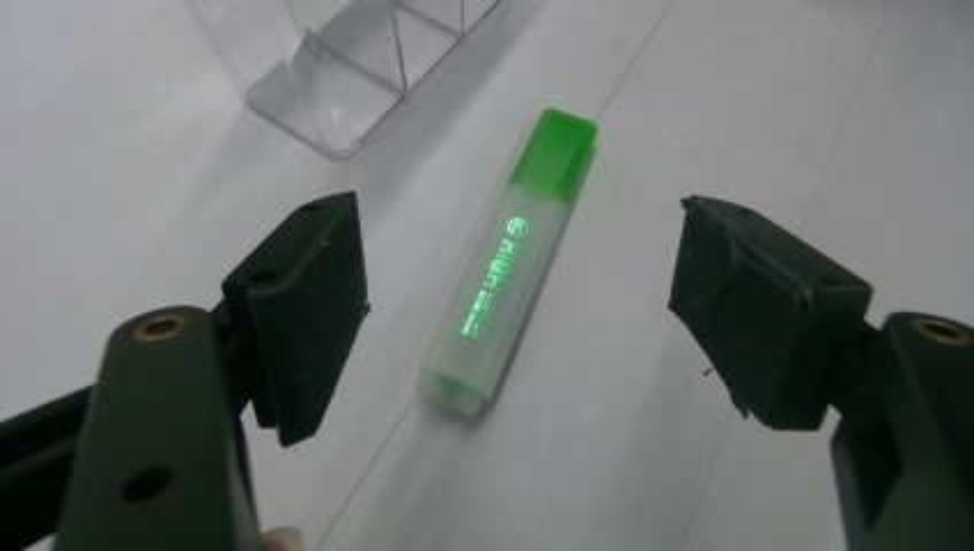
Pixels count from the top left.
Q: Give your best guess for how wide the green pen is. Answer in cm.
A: 2.6
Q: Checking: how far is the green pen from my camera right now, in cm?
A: 16.9
